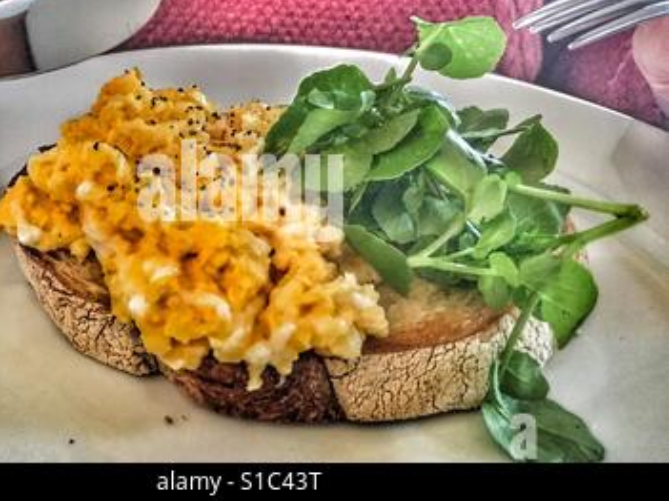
Q: distance from camera to the scrambled egg in cm? Roughly is fine.
A: Approx. 43 cm
Q: What distance is the watercress sprig located at <460, 208> from the camera at in cm? Roughly is fine.
A: Approx. 46 cm
Q: depth of the silver knife
In cm, please. Roughly is fine.
A: Approx. 49 cm
Q: Estimate the camera's range to the green leaf located at <544, 425>. In cm, please. Roughly is fine.
A: Approx. 44 cm
Q: Calculate the distance from the scrambled egg located at <191, 258> to the silver knife located at <31, 29>. In cm, please. Roughly is fine.
A: Approx. 10 cm
Q: How much is the distance from the watercress sprig located at <460, 208> to the toast slice located at <315, 385> in cm? Roughly is fine.
A: Approx. 7 cm
